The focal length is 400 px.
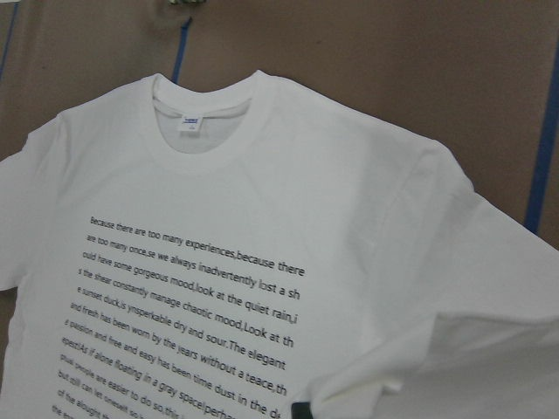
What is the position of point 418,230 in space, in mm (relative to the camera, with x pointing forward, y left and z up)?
(341, -117, -18)

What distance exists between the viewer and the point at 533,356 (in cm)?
25.1

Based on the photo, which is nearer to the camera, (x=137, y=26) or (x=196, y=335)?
(x=196, y=335)

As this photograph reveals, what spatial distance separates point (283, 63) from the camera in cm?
44.0

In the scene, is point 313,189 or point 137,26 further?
point 137,26

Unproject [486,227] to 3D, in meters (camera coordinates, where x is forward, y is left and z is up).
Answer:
(0.325, -0.166, -0.015)

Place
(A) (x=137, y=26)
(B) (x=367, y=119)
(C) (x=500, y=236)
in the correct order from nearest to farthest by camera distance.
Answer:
(C) (x=500, y=236) → (B) (x=367, y=119) → (A) (x=137, y=26)

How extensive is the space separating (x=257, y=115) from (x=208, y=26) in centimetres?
16.1

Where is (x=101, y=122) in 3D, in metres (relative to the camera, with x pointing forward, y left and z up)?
(0.559, 0.248, 0.119)

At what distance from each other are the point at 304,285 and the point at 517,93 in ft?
0.80

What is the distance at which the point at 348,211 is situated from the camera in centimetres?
37.1

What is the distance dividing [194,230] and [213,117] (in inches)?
5.15

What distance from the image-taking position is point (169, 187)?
1.538ft

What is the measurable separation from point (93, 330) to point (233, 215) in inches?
8.81

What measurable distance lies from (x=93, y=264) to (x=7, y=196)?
247mm

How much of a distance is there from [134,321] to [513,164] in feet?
1.31

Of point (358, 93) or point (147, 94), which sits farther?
point (147, 94)

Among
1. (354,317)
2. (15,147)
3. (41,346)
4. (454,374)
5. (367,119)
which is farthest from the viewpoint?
(15,147)

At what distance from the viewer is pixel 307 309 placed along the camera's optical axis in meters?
0.36

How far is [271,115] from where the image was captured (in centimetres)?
42.5

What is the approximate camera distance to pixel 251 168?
1.376ft

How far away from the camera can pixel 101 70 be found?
585mm

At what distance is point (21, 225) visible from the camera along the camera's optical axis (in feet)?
1.96
